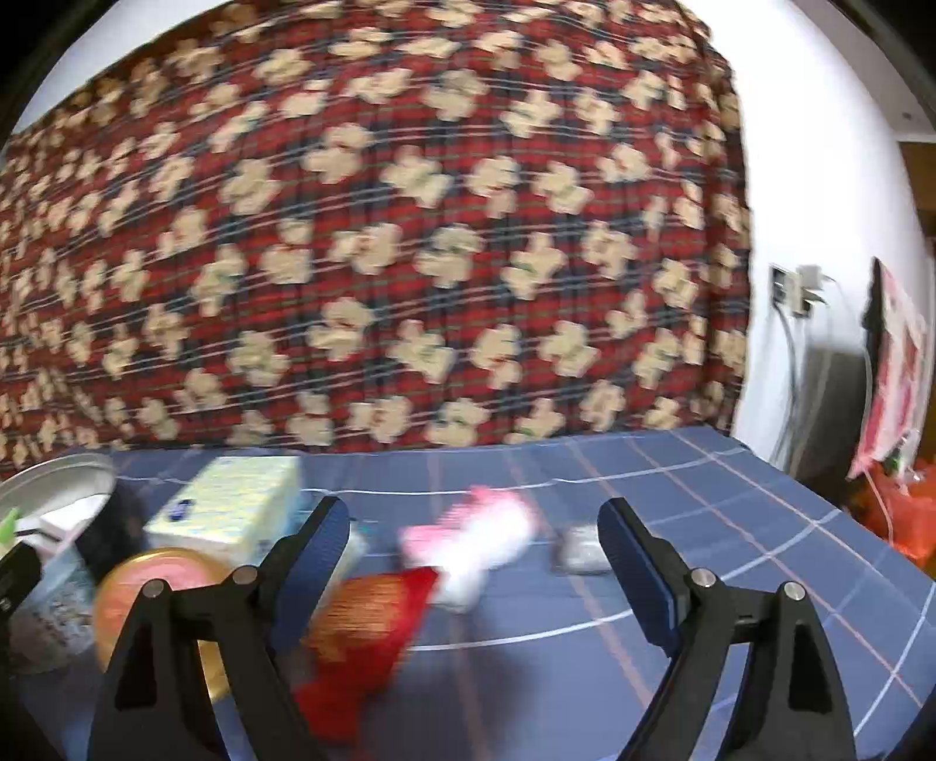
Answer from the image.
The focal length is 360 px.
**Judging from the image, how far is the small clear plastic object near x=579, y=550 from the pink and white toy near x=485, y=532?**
7.1 centimeters.

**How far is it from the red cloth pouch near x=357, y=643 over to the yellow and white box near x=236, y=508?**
13.4 centimeters.

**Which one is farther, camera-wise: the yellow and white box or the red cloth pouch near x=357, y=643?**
The yellow and white box.

